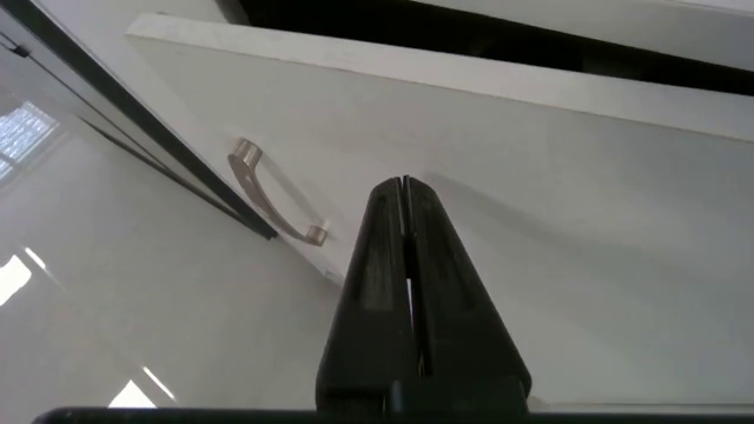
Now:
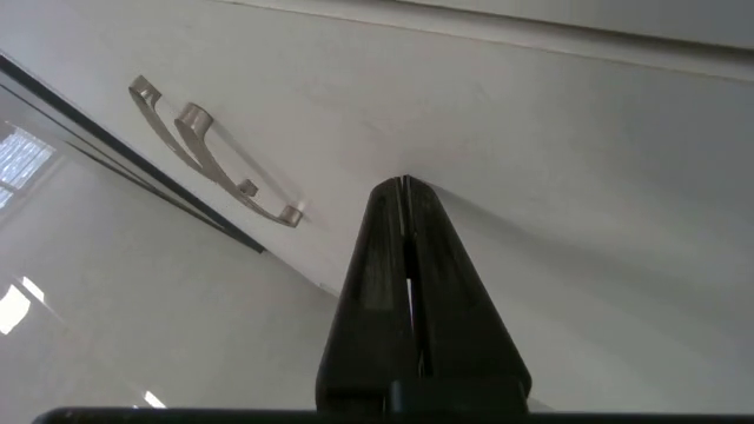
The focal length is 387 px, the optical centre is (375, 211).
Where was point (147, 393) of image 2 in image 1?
[147, 370]
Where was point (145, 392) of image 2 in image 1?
[145, 368]
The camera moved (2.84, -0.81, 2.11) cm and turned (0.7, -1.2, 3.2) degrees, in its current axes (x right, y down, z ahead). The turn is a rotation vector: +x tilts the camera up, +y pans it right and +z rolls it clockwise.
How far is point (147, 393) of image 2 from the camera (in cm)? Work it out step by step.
Same point in image 1: (147, 370)
Lens distortion: small
With the camera's turn undone = (147, 370) rotated by (-0.7, 1.2, -3.2) degrees = (166, 386)
Parallax in x = 166 - 147 = 19 px
Pixels from centre = 166 - 375 = -209 px
Depth = (focal length * move right - pixels from centre * move ahead) / parallax = (387 * 2.84 - (-209) * 2.11) / 19 = (1099.08 - (-440.99)) / 19 = 1540.07 / 19 = 81.1 cm
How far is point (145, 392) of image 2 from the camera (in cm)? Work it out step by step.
Same point in image 1: (145, 368)
Lens distortion: small
With the camera's turn undone = (145, 368) rotated by (-0.7, 1.2, -3.2) degrees = (164, 384)
Parallax in x = 164 - 145 = 19 px
Pixels from centre = 164 - 375 = -211 px
Depth = (focal length * move right - pixels from centre * move ahead) / parallax = (387 * 2.84 - (-211) * 2.11) / 19 = (1099.08 - (-445.21)) / 19 = 1544.29 / 19 = 81.3 cm
